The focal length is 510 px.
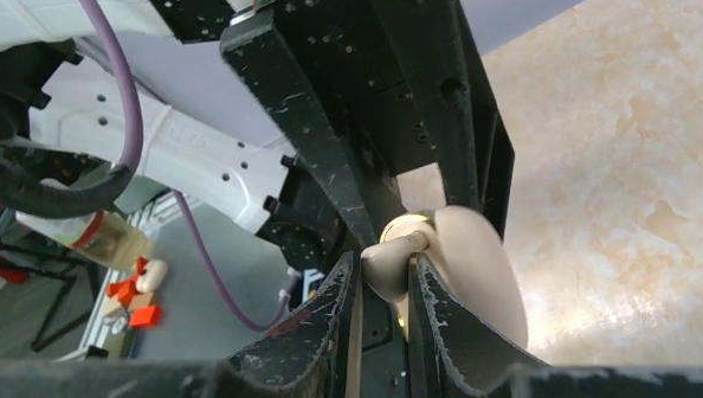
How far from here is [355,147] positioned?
0.182 m

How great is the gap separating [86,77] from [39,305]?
3.409 m

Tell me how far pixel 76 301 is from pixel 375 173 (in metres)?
3.198

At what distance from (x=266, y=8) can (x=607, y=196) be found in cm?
37.2

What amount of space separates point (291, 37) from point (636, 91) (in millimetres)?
422

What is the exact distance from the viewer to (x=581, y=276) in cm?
40.5

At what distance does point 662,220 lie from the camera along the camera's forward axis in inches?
15.22

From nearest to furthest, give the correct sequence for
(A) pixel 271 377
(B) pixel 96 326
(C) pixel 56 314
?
(A) pixel 271 377 → (B) pixel 96 326 → (C) pixel 56 314

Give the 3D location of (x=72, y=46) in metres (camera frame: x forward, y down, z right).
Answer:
(0.409, -0.116, -0.211)

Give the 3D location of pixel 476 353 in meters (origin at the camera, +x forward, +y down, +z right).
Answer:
(0.076, 0.023, 0.019)

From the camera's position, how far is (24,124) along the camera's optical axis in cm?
40.0

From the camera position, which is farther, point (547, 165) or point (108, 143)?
point (547, 165)

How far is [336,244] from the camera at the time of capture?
0.505 metres

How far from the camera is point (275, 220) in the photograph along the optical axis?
0.457m

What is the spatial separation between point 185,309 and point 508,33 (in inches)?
23.31

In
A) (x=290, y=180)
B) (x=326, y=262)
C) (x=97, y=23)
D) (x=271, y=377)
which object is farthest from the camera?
(x=326, y=262)

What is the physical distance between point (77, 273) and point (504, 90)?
3192mm

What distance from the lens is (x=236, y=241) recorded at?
75.7cm

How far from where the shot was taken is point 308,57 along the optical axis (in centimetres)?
17.5

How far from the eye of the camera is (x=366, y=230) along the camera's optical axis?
176 mm

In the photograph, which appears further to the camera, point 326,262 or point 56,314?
point 56,314

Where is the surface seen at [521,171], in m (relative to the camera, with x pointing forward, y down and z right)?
(0.504, -0.028, 0.172)
